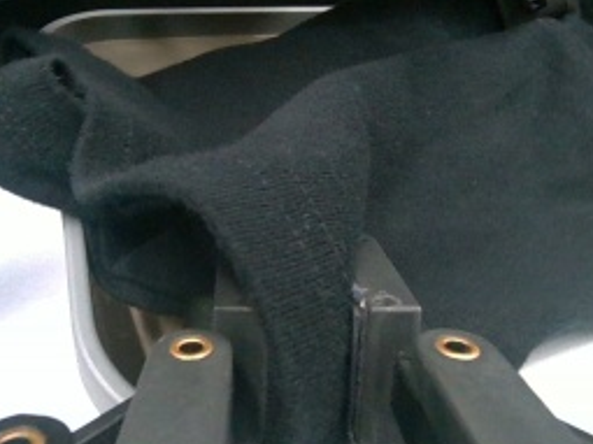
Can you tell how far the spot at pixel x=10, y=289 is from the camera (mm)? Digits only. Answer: 203
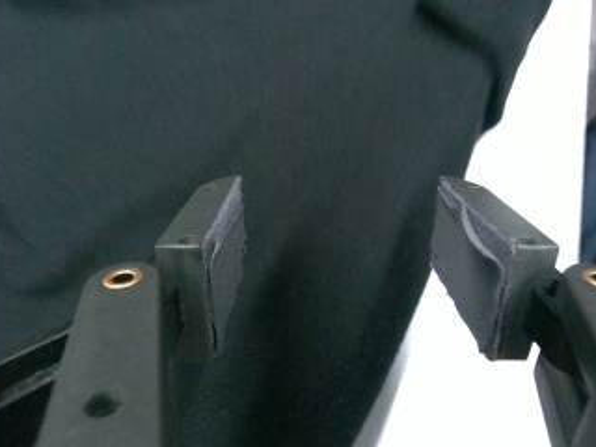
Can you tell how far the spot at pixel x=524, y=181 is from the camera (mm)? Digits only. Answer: 156
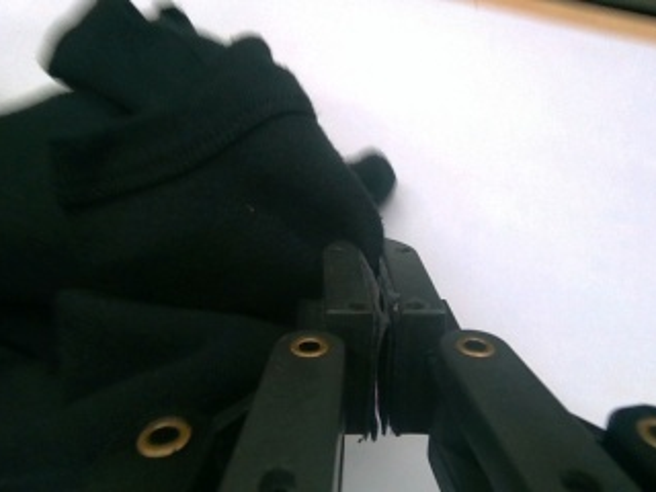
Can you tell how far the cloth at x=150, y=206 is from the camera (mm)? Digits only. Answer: 139
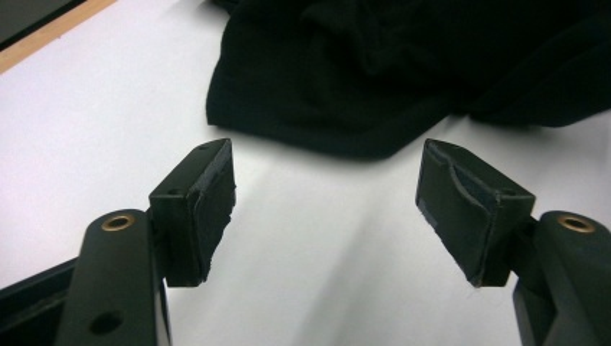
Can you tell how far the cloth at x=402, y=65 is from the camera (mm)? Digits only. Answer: 198
